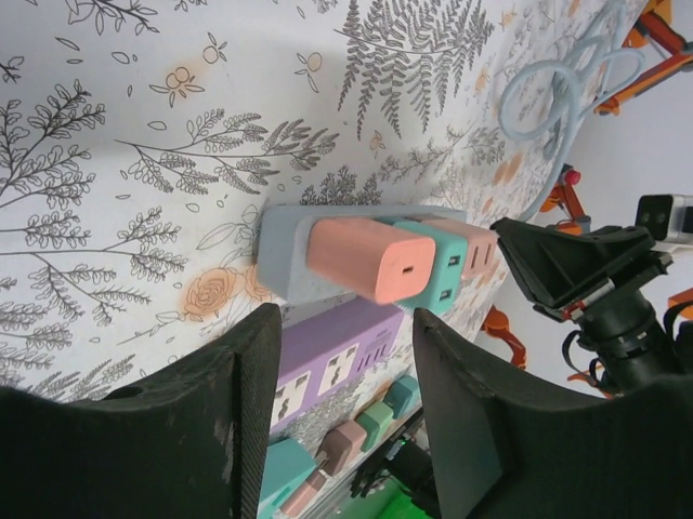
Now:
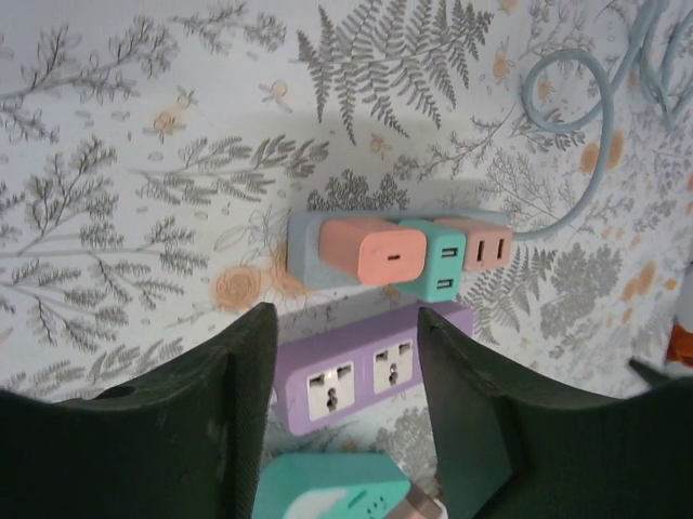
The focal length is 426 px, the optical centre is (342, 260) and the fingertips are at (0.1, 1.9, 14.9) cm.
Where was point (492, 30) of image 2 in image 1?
[488, 43]
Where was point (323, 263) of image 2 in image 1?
[310, 269]
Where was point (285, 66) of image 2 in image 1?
[328, 35]
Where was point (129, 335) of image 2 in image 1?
[69, 359]
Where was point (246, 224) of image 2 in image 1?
[237, 220]
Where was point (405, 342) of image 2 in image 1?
[353, 346]
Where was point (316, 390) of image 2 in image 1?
[276, 402]
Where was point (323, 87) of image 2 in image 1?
[353, 69]
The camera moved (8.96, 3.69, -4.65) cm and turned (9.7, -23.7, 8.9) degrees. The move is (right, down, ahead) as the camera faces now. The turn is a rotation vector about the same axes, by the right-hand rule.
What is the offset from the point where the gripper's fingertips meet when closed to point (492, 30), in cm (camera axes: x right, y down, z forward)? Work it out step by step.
Match in image 1: (488, 43)
Lens distortion: small
With the camera's turn undone = (488, 43) rotated by (-9.7, 23.7, -8.9) degrees = (667, 50)
Shift in x = 667 - 492 = 175 px
Pixels from centre = 667 - 342 = 325 px
Depth = (focal length * move right - pixels from centre * move ahead) / shift = (426 * 8.96 - 325 * (-4.65)) / 175 = (3816.96 - (-1511.25)) / 175 = 5328.21 / 175 = 30.4 cm
Right of the camera ≈ 10.9 cm
Down from the camera ≈ -16.6 cm
From the fingertips = (right, down, depth) - fingertips = (10.9, -16.6, 30.4) - (0.1, 1.9, 14.9) = (10.8, -18.5, 15.5) cm
If I closed now, would that point be between the fingertips? no
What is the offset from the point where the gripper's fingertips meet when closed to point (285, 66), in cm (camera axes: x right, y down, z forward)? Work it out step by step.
Match in image 1: (328, 35)
Lens distortion: small
With the camera's turn undone = (328, 35) rotated by (-9.7, 23.7, -8.9) degrees = (476, 102)
Shift in x = 476 - 285 = 191 px
Pixels from centre = 476 - 342 = 134 px
Depth = (focal length * move right - pixels from centre * move ahead) / shift = (426 * 8.96 - 134 * (-4.65)) / 191 = (3816.96 - (-623.1)) / 191 = 4440.06 / 191 = 23.2 cm
Right of the camera = (x - centre x) * depth / focal length = (285 - 342) * 23.2 / 426 = -3.1 cm
Down from the camera = (y - centre y) * depth / focal length = (66 - 260) * 23.2 / 426 = -10.6 cm
From the fingertips = (right, down, depth) - fingertips = (-3.1, -10.6, 23.2) - (0.1, 1.9, 14.9) = (-3.2, -12.5, 8.3) cm
If I closed now, would that point be between the fingertips? no
